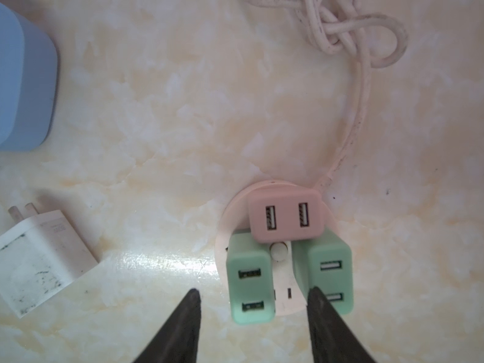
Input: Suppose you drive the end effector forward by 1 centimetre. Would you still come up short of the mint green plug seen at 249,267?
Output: yes
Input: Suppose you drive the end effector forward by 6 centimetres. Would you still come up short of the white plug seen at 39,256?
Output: no
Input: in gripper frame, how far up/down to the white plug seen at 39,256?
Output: down by 2.5 centimetres
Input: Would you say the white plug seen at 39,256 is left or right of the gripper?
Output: left
